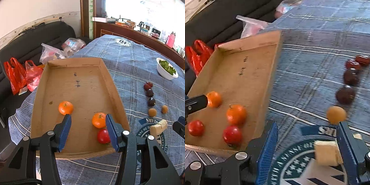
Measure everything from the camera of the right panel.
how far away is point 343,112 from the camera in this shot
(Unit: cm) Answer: 19.8 cm
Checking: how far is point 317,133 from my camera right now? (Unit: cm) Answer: 21.4 cm
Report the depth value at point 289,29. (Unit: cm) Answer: 40.8 cm
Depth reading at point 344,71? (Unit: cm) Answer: 24.1 cm
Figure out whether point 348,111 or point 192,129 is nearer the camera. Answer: point 348,111
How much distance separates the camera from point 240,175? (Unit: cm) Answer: 6.8 cm
